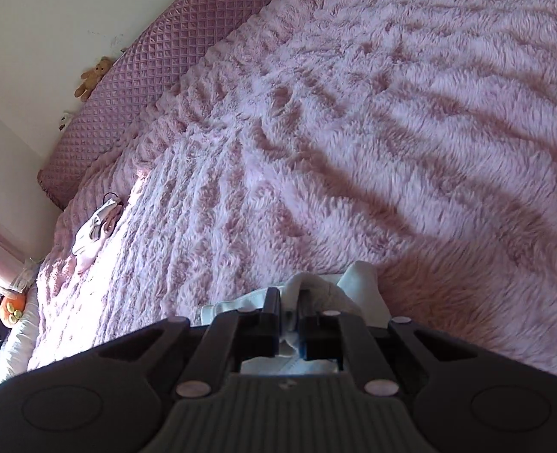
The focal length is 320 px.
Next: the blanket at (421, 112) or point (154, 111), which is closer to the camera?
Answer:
I'd say the blanket at (421, 112).
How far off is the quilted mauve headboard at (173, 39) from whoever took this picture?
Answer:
Its depth is about 1394 mm.
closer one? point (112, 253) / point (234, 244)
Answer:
Point (234, 244) is closer.
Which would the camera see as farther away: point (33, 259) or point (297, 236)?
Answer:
Point (33, 259).
